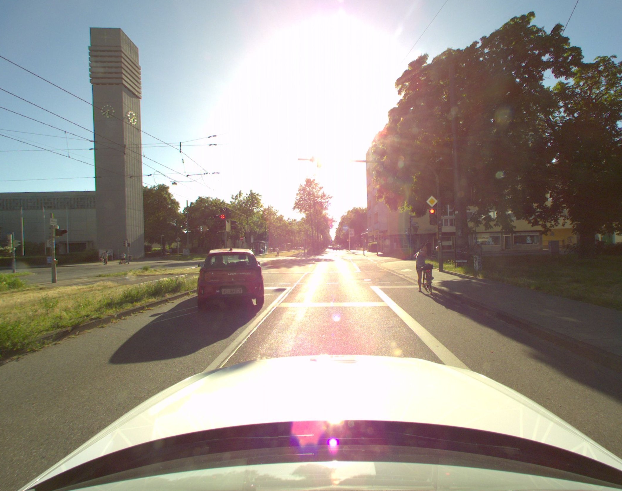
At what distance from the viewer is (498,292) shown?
7666mm

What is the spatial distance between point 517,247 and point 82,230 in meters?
86.3

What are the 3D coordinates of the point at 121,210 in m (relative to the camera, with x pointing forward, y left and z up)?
(51.89, 32.54, 5.91)

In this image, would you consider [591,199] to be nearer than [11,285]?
No

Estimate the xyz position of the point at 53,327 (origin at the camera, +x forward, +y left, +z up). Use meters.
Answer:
(5.00, 4.21, -1.33)

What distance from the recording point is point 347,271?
16.5m

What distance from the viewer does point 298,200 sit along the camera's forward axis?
52221mm

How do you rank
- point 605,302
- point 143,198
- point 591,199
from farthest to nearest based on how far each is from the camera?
1. point 143,198
2. point 591,199
3. point 605,302

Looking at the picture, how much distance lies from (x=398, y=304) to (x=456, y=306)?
137 cm

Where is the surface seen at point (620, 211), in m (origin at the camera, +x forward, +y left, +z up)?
(16.79, -19.52, 2.15)

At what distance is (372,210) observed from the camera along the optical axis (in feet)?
167

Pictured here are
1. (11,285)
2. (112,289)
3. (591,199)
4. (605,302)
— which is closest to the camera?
(605,302)

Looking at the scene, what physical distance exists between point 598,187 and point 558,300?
559 inches

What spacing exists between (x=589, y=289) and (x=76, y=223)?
83.6 metres

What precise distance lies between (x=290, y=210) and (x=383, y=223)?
17986 mm

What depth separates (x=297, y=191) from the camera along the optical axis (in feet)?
175

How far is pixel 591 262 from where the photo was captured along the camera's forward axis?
47.8ft

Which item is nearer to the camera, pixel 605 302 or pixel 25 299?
pixel 605 302

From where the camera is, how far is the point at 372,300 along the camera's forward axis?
7.82 metres

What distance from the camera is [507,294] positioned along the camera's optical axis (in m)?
7.22

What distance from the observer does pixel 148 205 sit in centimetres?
6624

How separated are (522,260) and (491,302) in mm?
14612

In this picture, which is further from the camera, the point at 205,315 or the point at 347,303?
the point at 347,303
